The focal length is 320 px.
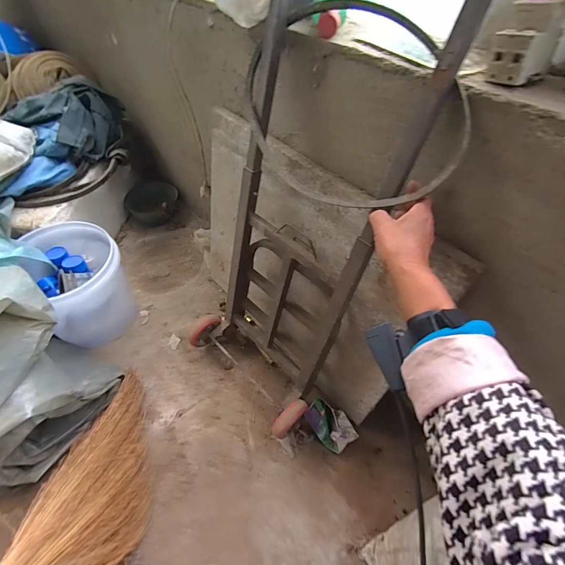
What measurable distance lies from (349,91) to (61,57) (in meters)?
1.180

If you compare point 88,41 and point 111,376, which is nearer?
point 111,376

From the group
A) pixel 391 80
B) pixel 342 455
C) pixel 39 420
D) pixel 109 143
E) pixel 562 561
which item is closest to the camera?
pixel 562 561

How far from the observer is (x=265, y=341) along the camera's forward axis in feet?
2.455

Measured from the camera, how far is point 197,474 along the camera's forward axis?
0.681 meters

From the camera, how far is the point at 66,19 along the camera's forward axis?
1.053 meters

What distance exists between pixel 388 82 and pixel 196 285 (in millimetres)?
764

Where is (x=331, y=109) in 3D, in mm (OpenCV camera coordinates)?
(73, -259, 479)

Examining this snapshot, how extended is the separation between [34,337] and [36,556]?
13.29 inches

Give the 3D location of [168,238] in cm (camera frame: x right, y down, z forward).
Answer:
(-39.7, -15.5, 112.0)

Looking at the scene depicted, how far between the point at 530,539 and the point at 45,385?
709mm

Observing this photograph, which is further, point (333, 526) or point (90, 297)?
point (90, 297)

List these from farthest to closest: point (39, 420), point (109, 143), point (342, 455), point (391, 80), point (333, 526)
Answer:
point (109, 143), point (342, 455), point (333, 526), point (39, 420), point (391, 80)

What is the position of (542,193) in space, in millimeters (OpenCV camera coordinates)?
(277, -95, 338)

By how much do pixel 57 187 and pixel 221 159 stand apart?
48.5 centimetres

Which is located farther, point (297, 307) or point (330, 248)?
point (297, 307)

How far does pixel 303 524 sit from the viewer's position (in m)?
0.632

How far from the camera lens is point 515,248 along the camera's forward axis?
38.8cm

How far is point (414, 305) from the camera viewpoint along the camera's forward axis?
1.048 feet

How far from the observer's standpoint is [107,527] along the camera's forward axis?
0.573m

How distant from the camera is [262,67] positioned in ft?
1.546

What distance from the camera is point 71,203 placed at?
34.97 inches

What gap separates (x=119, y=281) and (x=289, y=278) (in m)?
0.442
